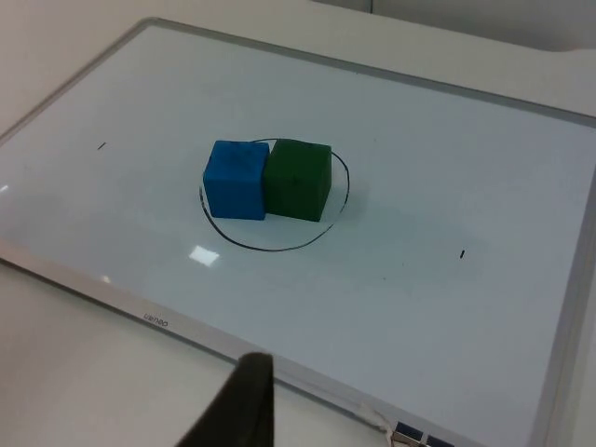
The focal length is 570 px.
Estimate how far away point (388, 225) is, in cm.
49.3
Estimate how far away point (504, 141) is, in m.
0.56
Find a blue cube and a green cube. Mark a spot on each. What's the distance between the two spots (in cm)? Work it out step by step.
Blue cube: at (233, 176), depth ≈ 47.0 cm
Green cube: at (296, 174), depth ≈ 46.6 cm
Offset across the image ≈ 5.2 cm
Depth offset = 47.0 − 46.6 = 0.4 cm
Total distance = √(offset across the image² + depth offset²) = √(5.2² + 0.4²) = 5.2 cm
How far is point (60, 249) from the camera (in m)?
0.50
